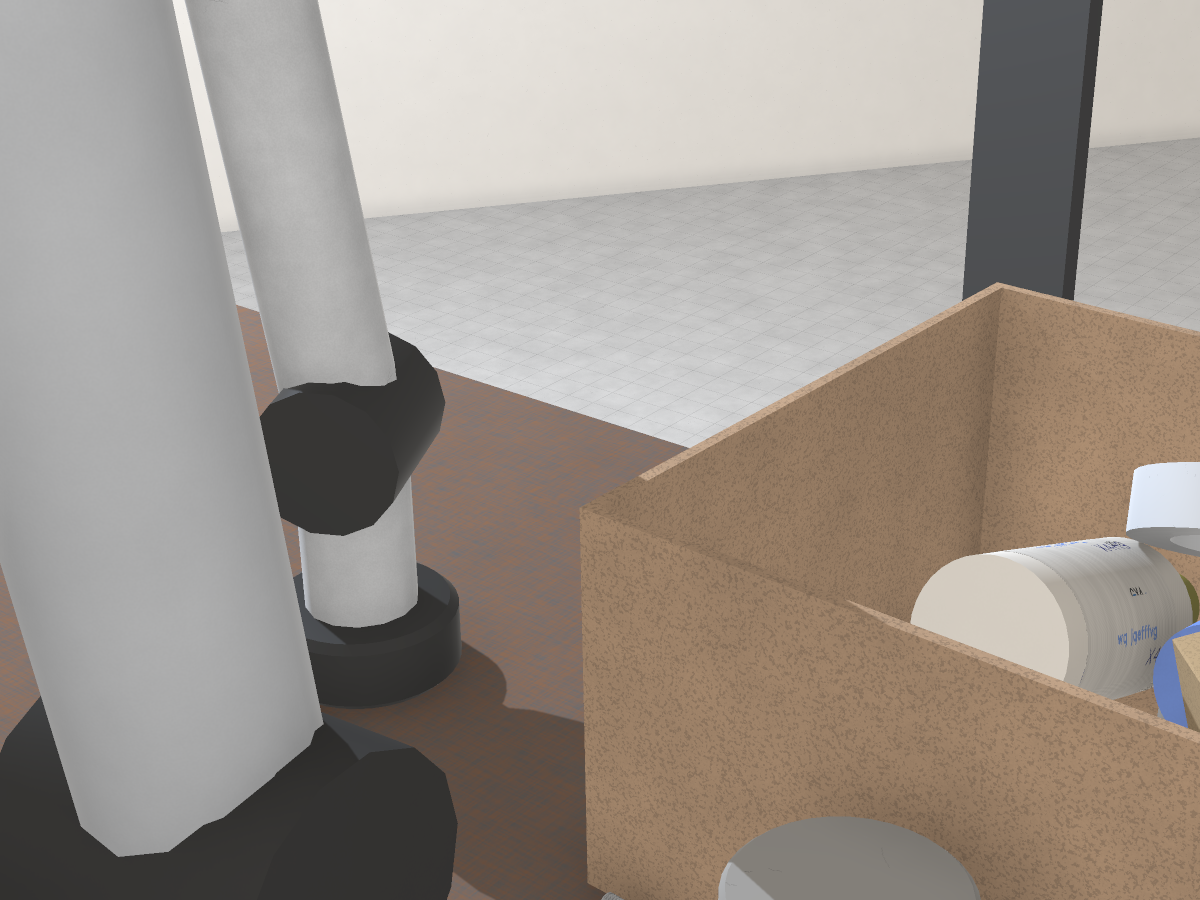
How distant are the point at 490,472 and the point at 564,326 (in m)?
1.971

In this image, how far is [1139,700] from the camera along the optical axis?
87.3cm

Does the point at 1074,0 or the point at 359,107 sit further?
the point at 359,107

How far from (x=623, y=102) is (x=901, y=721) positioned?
3.089 m

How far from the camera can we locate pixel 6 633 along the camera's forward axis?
0.949m

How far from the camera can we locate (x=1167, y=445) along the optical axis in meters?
0.860

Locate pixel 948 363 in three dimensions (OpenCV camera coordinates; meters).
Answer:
(0.160, -0.040, 0.869)

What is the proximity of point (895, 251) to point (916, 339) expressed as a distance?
2.575m

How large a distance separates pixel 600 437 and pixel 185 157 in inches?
27.53

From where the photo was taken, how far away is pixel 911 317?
3079mm

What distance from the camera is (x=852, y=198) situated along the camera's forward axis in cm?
364.5

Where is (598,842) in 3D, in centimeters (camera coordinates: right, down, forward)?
(-0.1, 15.5, 75.1)

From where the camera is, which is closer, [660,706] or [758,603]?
[758,603]

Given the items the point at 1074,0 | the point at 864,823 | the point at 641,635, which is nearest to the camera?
the point at 864,823

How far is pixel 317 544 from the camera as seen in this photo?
868mm

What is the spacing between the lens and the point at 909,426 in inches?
33.74

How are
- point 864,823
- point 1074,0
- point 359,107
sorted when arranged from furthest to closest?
point 359,107 → point 1074,0 → point 864,823

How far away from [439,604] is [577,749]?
10.2 centimetres

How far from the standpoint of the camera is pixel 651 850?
731 mm

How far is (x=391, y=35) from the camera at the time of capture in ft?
11.319

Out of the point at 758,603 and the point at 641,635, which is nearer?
the point at 758,603

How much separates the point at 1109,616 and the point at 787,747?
0.415ft

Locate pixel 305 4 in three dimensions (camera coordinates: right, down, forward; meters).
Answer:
(-0.121, -0.183, 0.777)
